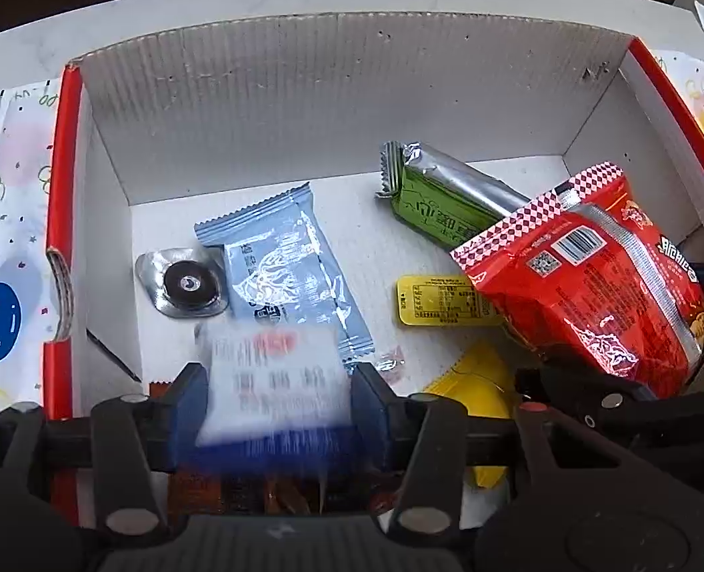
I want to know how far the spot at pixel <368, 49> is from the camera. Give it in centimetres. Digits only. 20.1
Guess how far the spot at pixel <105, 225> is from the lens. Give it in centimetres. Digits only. 19.1
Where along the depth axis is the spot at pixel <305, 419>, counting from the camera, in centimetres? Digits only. 14.7
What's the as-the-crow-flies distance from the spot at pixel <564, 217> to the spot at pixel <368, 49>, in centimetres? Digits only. 11.0
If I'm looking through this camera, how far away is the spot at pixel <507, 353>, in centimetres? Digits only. 24.3
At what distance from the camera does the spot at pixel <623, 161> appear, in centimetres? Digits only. 25.2
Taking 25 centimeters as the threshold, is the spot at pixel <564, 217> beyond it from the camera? No.
